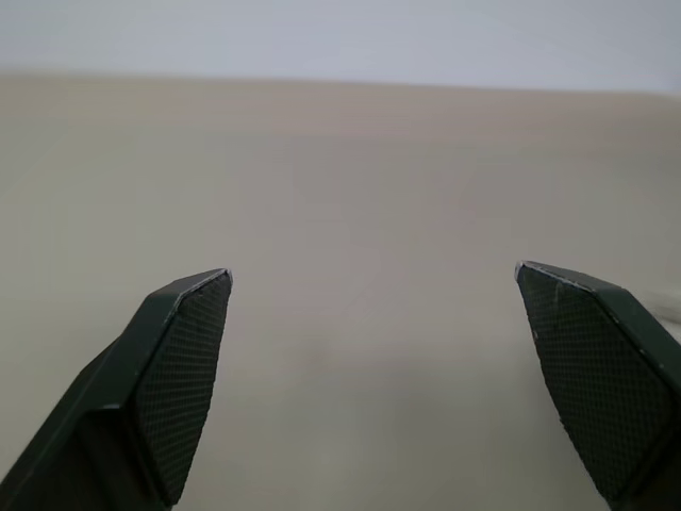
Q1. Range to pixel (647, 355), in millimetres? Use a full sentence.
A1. The distance between the lens and pixel (647, 355) is 62 millimetres.

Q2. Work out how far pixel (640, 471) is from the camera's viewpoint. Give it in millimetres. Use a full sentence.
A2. The camera is separated from pixel (640, 471) by 63 millimetres.

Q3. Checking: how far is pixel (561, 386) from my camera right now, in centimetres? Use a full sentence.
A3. The distance between the lens and pixel (561, 386) is 8.1 centimetres.

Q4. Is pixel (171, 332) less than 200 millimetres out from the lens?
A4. yes

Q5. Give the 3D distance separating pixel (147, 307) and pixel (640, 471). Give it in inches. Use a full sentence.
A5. The actual distance between pixel (147, 307) and pixel (640, 471) is close to 3.2 inches.

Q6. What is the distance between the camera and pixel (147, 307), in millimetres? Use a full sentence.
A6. The distance from the camera to pixel (147, 307) is 72 millimetres.

